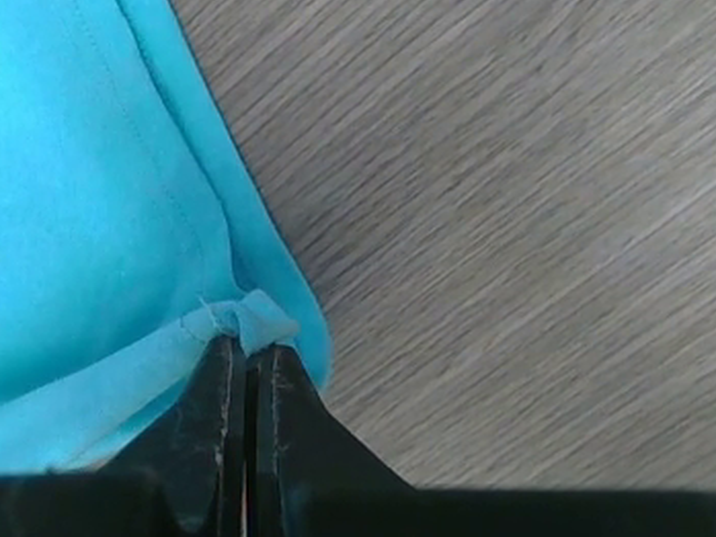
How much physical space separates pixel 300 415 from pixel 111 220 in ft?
0.449

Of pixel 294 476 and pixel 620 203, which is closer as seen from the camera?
pixel 294 476

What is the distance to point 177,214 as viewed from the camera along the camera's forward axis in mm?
220

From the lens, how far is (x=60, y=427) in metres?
0.233

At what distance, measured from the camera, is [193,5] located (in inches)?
8.26

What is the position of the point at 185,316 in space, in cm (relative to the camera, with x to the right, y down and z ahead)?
(-4.9, 1.4, 22.5)

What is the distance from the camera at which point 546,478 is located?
0.225m

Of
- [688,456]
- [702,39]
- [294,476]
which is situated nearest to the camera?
[294,476]

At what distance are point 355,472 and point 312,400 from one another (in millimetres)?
26

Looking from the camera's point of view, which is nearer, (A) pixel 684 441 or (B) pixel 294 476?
(B) pixel 294 476

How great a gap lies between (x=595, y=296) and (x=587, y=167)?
0.033 m

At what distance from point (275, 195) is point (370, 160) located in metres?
0.027

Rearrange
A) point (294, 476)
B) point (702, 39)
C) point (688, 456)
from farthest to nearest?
1. point (688, 456)
2. point (702, 39)
3. point (294, 476)

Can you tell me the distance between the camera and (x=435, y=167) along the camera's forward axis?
21.1 cm

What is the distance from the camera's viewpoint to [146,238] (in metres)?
0.222

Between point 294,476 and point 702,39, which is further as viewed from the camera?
point 702,39

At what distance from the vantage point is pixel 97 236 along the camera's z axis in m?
0.224

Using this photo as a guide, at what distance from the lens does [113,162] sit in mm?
219

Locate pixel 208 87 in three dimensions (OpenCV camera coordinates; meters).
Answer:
(-0.041, -0.049, 0.214)

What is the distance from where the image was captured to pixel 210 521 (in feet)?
0.229

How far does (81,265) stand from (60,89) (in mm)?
50

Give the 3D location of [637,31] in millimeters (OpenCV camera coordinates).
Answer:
(66, -57, 199)

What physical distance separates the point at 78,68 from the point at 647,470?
0.617 feet
